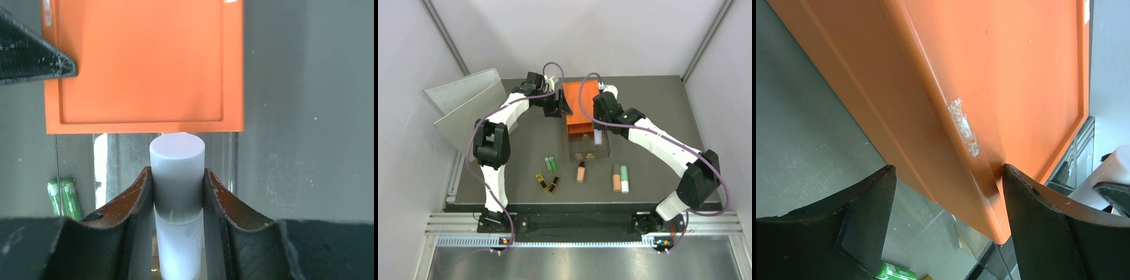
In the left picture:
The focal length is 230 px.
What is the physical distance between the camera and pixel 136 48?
18.3cm

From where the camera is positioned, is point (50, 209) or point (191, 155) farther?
point (50, 209)

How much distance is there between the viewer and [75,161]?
1.150 ft

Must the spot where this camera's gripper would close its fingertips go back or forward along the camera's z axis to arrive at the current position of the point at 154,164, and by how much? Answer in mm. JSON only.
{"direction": "back", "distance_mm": 23}

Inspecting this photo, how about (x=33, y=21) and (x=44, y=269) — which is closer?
(x=44, y=269)

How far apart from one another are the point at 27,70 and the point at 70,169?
21.7 centimetres

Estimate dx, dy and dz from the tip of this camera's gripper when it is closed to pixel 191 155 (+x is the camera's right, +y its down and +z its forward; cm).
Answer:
(0.6, -1.3, -3.0)

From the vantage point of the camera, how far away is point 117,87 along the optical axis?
18.7 cm

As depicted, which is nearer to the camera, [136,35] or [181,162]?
[181,162]

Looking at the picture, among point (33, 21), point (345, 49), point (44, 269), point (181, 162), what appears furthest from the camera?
point (33, 21)

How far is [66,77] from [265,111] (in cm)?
23.9

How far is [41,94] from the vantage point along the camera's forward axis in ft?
1.153

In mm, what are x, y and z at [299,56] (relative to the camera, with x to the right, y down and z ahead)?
(149, -113, 298)

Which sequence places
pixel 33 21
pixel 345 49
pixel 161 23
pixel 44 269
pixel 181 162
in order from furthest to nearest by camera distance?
pixel 33 21 → pixel 345 49 → pixel 161 23 → pixel 181 162 → pixel 44 269

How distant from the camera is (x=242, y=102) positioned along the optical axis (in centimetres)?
17.1

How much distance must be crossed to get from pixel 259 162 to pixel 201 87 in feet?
0.579

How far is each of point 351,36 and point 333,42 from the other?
0.070 ft

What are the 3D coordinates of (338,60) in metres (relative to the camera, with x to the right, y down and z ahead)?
(0.196, -0.106, 0.292)

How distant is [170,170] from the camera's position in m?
0.120

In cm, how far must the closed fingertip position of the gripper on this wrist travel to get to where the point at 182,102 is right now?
6.0

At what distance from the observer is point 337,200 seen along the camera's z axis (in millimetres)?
303

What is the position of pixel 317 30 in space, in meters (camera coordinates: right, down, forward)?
(0.169, -0.145, 0.293)

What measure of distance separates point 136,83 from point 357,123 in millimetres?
286

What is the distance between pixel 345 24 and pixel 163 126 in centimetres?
28.1

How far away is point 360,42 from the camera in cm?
28.8

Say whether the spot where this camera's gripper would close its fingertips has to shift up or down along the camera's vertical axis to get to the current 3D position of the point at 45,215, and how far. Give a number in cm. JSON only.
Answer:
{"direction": "down", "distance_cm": 9.7}

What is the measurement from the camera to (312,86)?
29.9 cm
